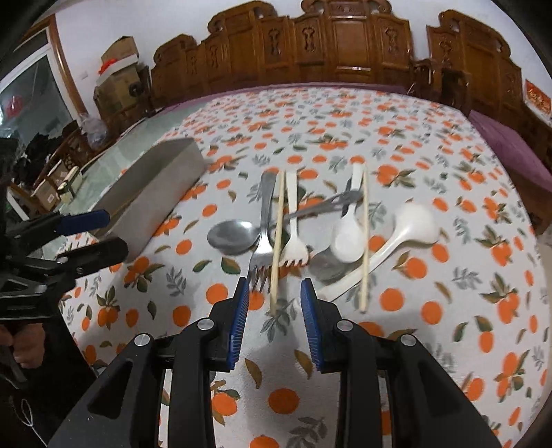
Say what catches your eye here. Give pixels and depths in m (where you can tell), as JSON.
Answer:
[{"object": "purple-cushioned bench", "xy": [511, 145]}, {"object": "metal spoon", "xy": [230, 236], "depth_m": 0.216}, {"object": "white plastic fork", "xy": [294, 247], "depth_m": 0.191}, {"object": "metal fork", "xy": [259, 247], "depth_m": 0.202}]

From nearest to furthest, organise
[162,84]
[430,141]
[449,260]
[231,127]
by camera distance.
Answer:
[449,260]
[430,141]
[231,127]
[162,84]

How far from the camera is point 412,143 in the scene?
27.2 centimetres

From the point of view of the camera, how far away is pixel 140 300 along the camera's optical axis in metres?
0.19

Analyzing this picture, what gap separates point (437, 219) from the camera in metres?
0.18

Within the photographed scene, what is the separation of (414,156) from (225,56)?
1495 millimetres

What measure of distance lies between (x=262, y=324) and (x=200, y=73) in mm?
1771

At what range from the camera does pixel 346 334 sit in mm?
71

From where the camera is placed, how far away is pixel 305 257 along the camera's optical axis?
0.18m

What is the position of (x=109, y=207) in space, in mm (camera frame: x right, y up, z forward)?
(-271, 41, 270)

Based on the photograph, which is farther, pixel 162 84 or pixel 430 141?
pixel 162 84

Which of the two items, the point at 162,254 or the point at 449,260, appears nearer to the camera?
the point at 449,260

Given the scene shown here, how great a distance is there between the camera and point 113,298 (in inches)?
7.63

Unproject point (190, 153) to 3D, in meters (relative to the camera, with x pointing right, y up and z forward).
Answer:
(-0.122, 0.115, 0.278)

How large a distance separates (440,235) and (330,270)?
12.4 cm

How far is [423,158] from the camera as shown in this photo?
245mm

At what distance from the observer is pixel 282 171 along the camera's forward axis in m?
0.27
